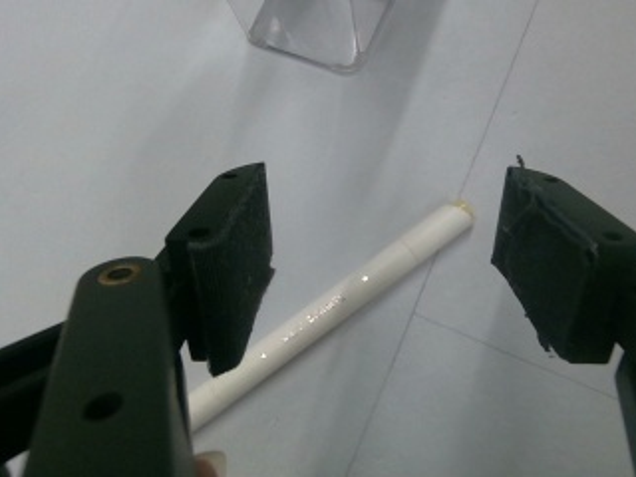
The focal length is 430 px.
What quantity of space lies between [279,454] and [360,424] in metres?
0.033

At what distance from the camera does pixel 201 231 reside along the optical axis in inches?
3.26

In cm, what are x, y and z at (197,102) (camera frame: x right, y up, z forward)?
(-5.5, 6.3, 20.4)

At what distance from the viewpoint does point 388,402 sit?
160 millimetres

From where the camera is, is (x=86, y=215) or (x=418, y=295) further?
(x=86, y=215)

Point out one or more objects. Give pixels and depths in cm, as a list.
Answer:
- white pen (332, 307): 16.1 cm

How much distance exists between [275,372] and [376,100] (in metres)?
0.121

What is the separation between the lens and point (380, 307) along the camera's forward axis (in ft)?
0.551

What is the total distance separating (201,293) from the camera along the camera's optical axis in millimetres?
81

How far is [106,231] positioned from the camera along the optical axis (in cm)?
19.9

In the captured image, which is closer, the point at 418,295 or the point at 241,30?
the point at 418,295

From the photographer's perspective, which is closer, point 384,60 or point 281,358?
point 281,358

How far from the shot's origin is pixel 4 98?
225 millimetres

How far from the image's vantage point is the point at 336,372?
6.53 inches

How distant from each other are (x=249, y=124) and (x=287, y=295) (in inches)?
3.10

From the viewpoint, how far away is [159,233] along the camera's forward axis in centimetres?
19.3

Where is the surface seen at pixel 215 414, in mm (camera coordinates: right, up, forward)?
(-38, -66, 166)

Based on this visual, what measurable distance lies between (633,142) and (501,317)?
89mm
